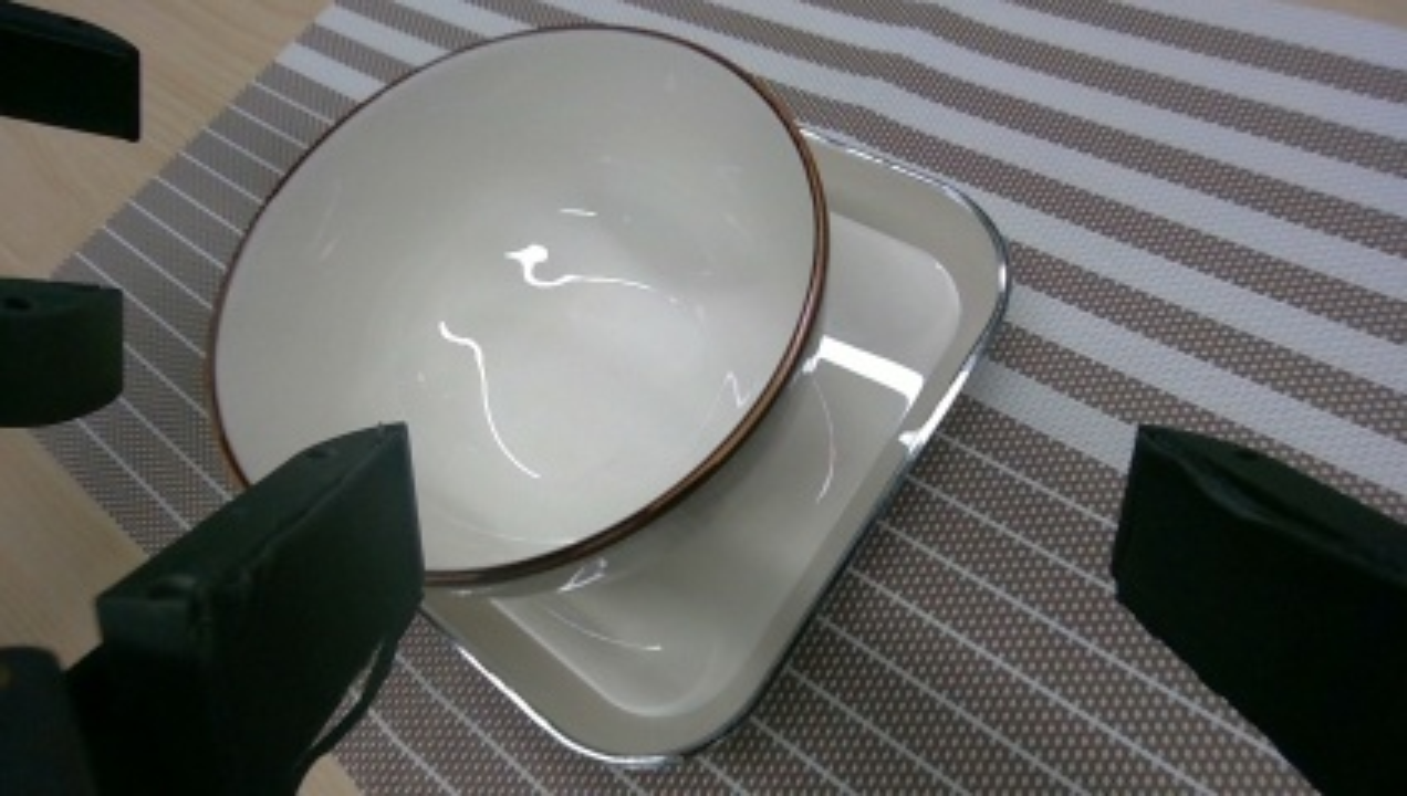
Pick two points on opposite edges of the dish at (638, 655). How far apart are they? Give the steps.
Physical size ≈ 15.7 cm
Opposite edges: (535, 715), (968, 199)
Size in pixels = √((968 − 535)² + (715 − 199)²) = 674 px
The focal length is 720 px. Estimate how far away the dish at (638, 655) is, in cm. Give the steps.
Depth = focal length × physical size ÷ size in pixels = 720 × 15.7 ÷ 674 = 16.8 cm
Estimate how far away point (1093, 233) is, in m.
0.184
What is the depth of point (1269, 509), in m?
0.068
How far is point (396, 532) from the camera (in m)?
0.079
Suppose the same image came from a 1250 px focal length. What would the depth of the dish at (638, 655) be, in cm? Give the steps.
Depth = focal length × physical size ÷ size in pixels = 1250 × 15.7 ÷ 674 = 29.1 cm
